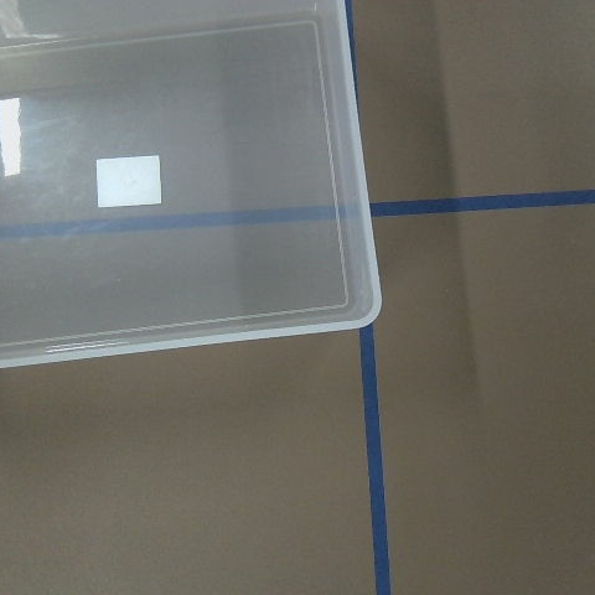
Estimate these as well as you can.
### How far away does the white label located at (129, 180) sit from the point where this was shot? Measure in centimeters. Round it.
41 centimetres

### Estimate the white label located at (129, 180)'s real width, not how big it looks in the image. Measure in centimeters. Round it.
5 centimetres

